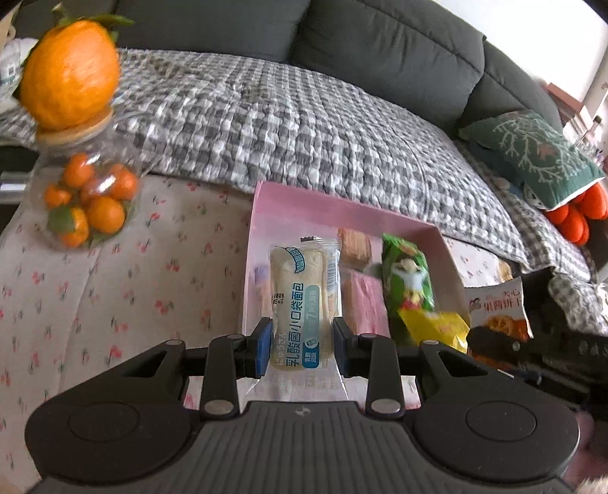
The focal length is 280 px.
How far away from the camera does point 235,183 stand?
0.312m

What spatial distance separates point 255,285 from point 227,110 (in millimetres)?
239

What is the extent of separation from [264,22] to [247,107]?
18.66 inches

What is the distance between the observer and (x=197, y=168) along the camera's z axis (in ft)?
0.985

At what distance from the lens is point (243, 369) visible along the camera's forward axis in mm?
94

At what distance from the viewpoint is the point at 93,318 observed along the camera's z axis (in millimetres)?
194

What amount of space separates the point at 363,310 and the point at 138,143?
316 mm

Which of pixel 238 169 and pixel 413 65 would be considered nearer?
pixel 238 169

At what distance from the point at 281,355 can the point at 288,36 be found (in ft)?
2.598

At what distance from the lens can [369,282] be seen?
27.2 cm

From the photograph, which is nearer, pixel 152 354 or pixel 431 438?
pixel 431 438

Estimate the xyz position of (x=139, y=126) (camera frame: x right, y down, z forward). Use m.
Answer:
(-0.198, -0.161, 0.278)

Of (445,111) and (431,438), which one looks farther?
(445,111)

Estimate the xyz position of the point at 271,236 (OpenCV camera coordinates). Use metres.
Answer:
(-0.032, -0.023, 0.307)

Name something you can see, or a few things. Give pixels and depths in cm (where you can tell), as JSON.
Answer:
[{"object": "big orange", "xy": [70, 72]}, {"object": "cherry-print cloth", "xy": [114, 285], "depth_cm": 22.0}, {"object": "grey checked blanket", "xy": [285, 122], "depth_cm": 34.1}, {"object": "green cushion", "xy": [532, 156], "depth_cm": 52.1}, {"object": "orange packet", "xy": [498, 312], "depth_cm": 15.3}, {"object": "white bread packet", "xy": [303, 304], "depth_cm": 13.6}]

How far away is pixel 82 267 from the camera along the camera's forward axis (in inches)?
8.54

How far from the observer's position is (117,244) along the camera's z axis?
24.7 cm

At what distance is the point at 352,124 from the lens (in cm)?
42.4
